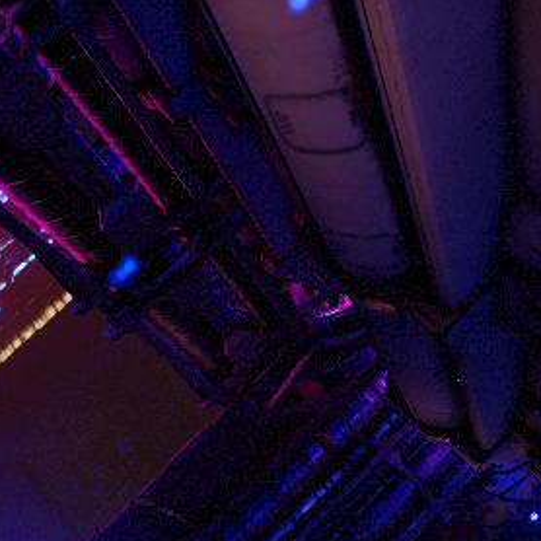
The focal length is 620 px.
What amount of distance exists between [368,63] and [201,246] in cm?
717

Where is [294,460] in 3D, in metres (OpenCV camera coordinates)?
(0.67, 6.44, 24.11)

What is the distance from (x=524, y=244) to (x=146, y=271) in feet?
21.9

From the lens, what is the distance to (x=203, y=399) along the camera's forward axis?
1367 centimetres

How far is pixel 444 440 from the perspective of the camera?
1049cm

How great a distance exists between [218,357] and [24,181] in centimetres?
687

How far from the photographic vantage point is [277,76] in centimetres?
373

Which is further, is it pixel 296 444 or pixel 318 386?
pixel 296 444

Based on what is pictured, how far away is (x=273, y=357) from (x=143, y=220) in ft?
24.4

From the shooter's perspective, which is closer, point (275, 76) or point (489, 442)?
point (275, 76)

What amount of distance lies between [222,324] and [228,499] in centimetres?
1287

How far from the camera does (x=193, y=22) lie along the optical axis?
7.55 m

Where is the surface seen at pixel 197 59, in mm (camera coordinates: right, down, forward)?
(-1006, -2895, 8062)

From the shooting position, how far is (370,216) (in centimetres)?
509

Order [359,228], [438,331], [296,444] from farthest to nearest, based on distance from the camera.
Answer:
[296,444] → [438,331] → [359,228]

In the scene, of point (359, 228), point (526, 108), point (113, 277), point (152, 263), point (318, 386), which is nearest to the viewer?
point (526, 108)

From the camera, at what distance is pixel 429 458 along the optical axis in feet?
74.5

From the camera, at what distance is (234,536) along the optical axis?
2324 centimetres

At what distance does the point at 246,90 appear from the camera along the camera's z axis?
4.31m

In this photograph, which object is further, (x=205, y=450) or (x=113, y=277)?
(x=205, y=450)

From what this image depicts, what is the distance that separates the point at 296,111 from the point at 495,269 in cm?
257

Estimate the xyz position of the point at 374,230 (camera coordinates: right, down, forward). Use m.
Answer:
(0.83, -0.37, 5.28)

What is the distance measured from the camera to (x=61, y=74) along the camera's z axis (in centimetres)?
726
